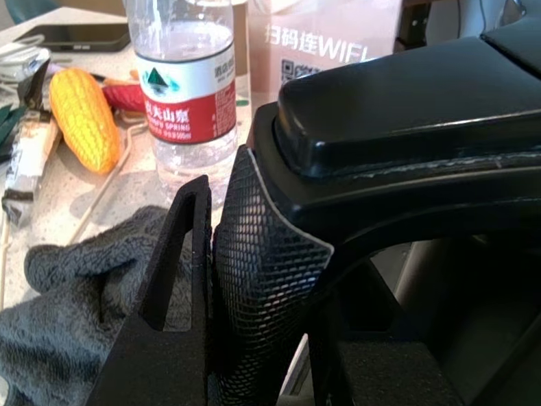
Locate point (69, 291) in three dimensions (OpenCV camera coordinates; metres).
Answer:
(-0.098, 0.043, 0.203)

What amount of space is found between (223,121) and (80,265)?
0.442ft

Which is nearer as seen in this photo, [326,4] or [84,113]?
[326,4]

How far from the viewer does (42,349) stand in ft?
0.70

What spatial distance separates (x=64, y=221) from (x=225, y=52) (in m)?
0.17

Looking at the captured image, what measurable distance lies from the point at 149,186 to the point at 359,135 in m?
0.30

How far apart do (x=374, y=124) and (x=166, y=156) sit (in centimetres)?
24.6

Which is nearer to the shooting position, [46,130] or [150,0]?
[150,0]

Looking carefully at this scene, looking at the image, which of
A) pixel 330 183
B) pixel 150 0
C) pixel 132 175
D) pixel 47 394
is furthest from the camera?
pixel 132 175

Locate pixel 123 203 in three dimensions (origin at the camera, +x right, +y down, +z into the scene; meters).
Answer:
(-0.116, 0.000, 0.338)

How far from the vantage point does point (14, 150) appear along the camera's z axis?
1.114ft

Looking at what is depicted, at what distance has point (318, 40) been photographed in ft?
0.91

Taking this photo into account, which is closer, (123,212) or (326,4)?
(326,4)

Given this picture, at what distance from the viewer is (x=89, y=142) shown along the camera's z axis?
1.161 ft

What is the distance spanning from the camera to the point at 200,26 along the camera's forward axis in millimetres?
255

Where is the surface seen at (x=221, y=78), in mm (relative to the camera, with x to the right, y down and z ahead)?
(-31, -78, 277)

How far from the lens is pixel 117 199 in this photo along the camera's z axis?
0.34m

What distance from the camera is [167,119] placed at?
28.3 centimetres

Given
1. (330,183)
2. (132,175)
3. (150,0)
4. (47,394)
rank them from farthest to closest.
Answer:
(132,175) > (150,0) > (47,394) > (330,183)

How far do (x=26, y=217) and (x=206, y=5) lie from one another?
0.664ft

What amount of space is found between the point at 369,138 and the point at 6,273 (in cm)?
28.8

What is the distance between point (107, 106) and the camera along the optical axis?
38.9 cm

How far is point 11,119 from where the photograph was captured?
386mm
